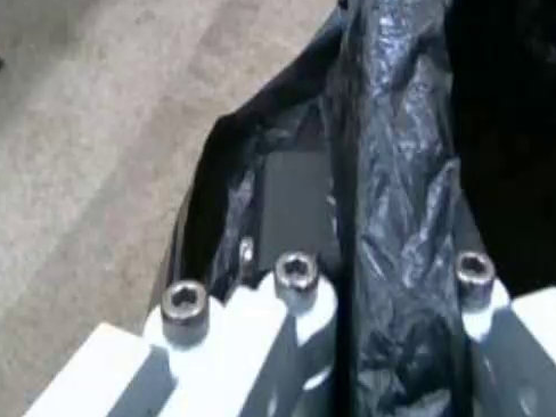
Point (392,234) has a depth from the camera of 9.3 cm.
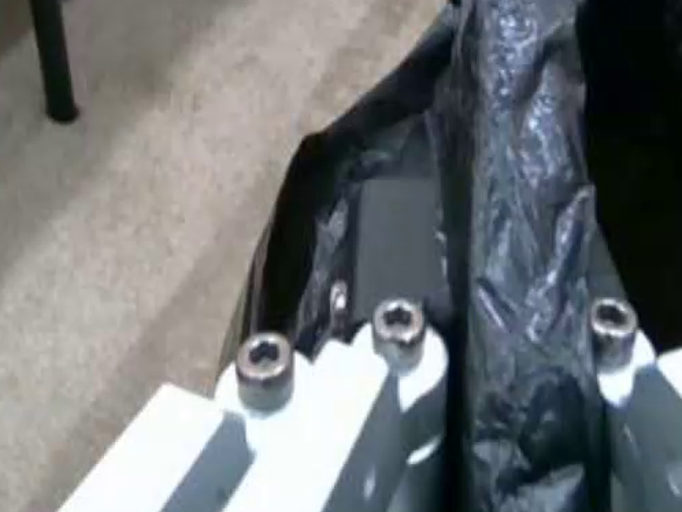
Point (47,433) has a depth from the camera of 49.0 cm.
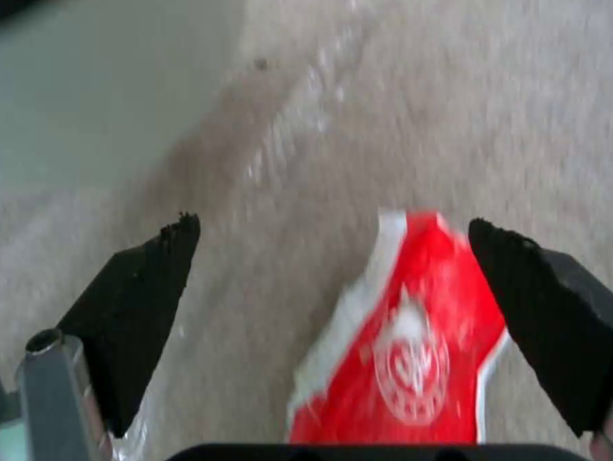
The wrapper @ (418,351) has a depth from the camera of 17.3 cm.
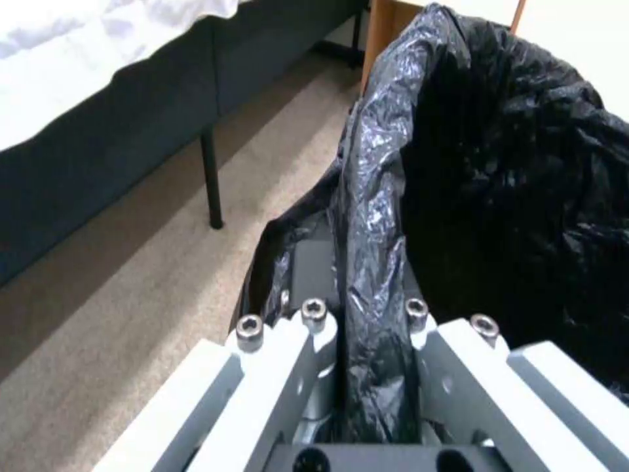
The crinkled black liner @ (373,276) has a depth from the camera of 9.2 cm.
